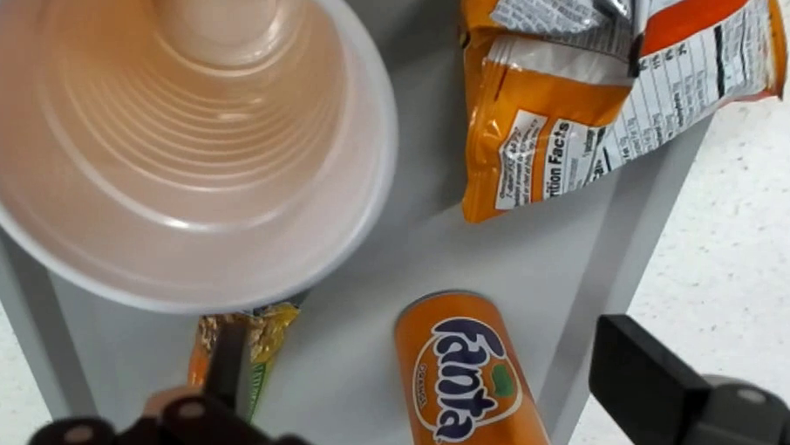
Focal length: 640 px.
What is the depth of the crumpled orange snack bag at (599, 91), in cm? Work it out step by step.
True span ≈ 10.8 cm
Edges: (465, 94), (782, 89)
Apparent span = sqrt((782 - 465)^2 + (94 - 89)^2) = 317 px
Depth = focal length * true span / apparent span = 640 * 10.8 / 317 = 21.8 cm
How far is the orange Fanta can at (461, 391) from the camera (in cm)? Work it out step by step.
True span ≈ 5.3 cm
Edges: (406, 403), (524, 378)
Apparent span = sqrt((524 - 406)^2 + (403 - 378)^2) = 121 px
Depth = focal length * true span / apparent span = 640 * 5.3 / 121 = 28.0 cm
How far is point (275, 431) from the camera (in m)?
0.400
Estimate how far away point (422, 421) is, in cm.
28.0
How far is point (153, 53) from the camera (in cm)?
23.2
